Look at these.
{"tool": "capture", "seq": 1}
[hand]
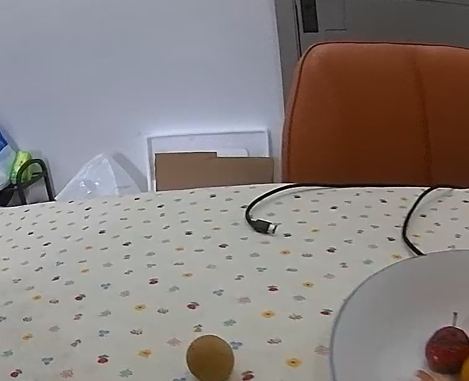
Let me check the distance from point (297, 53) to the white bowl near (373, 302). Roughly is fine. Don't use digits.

One hundred forty-six centimetres

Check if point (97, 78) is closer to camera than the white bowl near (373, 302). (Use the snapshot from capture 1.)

No

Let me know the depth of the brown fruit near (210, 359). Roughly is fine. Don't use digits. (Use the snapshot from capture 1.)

Twenty-three centimetres

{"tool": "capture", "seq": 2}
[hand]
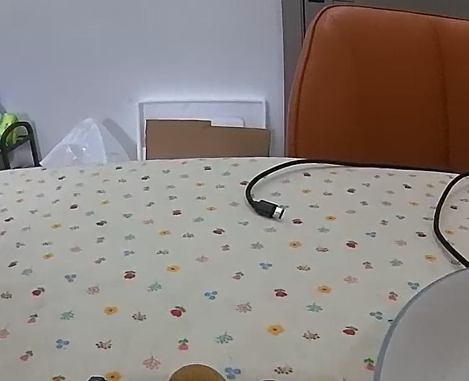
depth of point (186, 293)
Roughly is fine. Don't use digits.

Twenty-five centimetres

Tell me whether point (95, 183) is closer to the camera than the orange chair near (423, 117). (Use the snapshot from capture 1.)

No

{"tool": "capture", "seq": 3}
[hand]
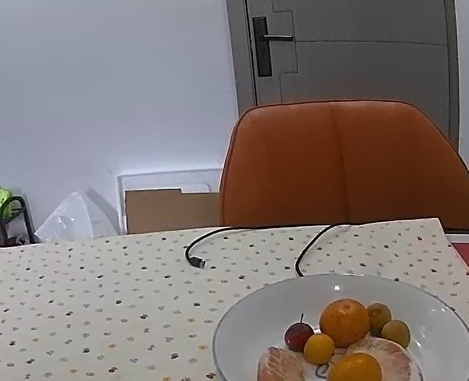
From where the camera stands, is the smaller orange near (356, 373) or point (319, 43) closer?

The smaller orange near (356, 373)

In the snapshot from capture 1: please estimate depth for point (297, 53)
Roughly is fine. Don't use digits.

One hundred fifty-eight centimetres

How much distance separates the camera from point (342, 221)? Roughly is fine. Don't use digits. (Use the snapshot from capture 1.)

Forty-one centimetres

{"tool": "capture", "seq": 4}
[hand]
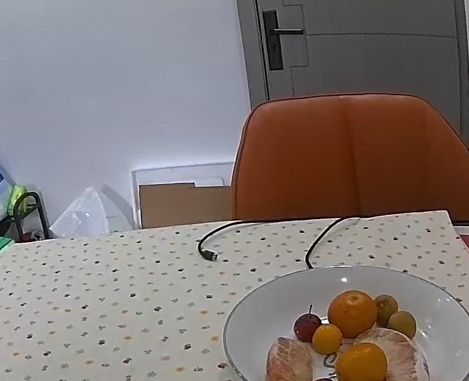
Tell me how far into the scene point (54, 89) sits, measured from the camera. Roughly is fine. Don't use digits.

One hundred eighty-seven centimetres

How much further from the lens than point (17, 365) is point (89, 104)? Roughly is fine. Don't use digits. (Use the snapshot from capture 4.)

One hundred forty-eight centimetres

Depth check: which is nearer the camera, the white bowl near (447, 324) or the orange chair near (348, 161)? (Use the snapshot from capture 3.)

The white bowl

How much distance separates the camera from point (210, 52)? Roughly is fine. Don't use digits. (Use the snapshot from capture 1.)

One hundred sixty-four centimetres

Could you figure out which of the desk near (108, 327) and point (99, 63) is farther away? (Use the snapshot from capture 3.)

Point (99, 63)

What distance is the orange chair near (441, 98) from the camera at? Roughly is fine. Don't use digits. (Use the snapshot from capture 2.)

Fifty-seven centimetres

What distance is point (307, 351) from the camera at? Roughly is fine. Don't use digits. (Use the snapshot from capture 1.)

Twenty-five centimetres

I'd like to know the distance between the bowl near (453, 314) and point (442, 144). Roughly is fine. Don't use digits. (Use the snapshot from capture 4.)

Fifty-one centimetres

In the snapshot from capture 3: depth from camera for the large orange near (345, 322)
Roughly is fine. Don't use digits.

Thirty-six centimetres

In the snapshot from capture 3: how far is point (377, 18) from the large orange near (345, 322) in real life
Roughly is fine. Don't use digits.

One hundred fifty-seven centimetres

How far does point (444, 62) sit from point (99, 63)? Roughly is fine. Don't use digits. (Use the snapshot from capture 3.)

One hundred thirty-seven centimetres

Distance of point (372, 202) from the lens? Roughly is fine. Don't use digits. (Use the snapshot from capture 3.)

Eighty-two centimetres

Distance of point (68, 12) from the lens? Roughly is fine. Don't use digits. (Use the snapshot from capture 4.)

One hundred seventy-six centimetres

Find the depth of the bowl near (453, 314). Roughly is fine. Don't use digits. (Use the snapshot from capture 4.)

Thirty-five centimetres

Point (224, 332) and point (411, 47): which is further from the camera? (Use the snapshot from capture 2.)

Point (411, 47)

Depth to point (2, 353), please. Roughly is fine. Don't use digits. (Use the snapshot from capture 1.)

Twenty-six centimetres

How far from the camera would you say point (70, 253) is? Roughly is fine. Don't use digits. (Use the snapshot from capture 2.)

Twenty-nine centimetres

